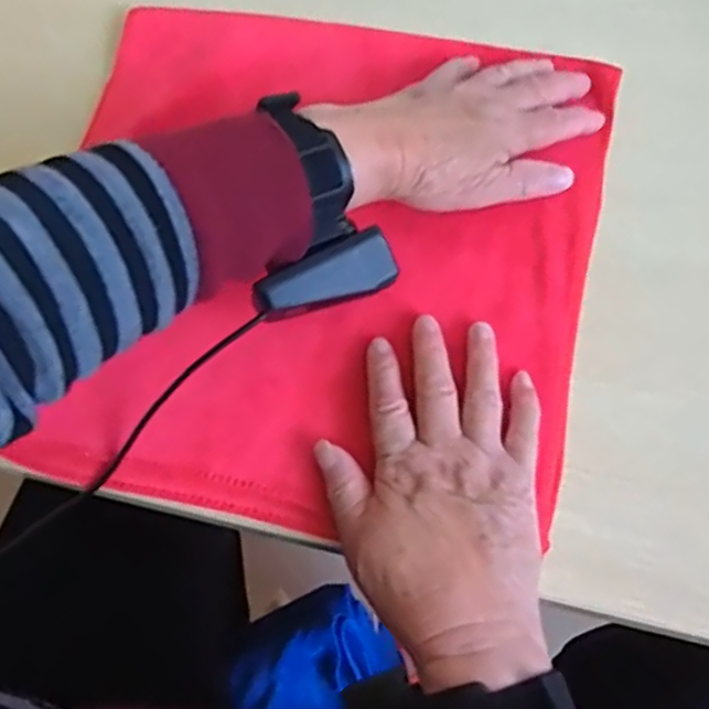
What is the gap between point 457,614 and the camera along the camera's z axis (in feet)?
1.05

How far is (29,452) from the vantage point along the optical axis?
409mm

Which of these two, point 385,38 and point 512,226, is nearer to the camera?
point 512,226

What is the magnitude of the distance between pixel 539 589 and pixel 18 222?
10.70 inches

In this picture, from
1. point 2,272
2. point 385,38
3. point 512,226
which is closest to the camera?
point 2,272

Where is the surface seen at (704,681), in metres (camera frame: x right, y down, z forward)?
(0.238, 0.223, 0.506)

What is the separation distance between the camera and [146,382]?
1.365ft

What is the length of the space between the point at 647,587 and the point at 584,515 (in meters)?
0.04

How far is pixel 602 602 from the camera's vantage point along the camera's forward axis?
14.08 inches

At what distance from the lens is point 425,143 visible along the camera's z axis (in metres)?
0.39

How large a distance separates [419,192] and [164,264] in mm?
144

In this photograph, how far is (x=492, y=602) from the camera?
0.33 metres

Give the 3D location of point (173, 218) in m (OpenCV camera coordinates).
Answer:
(-0.072, -0.054, 0.313)

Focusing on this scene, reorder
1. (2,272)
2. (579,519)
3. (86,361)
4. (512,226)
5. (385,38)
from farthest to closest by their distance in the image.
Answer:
(385,38) → (512,226) → (579,519) → (86,361) → (2,272)

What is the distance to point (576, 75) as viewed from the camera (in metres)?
0.47

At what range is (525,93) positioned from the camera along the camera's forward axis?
1.464ft

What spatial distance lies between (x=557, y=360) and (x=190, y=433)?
19.6cm

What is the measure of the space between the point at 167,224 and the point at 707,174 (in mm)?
319

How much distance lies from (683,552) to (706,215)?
19.7 cm

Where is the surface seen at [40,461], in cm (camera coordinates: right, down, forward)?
(-16.2, 5.5, 40.7)

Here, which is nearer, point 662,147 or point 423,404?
point 423,404

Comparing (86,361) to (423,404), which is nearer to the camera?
(86,361)

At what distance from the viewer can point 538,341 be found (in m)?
0.41
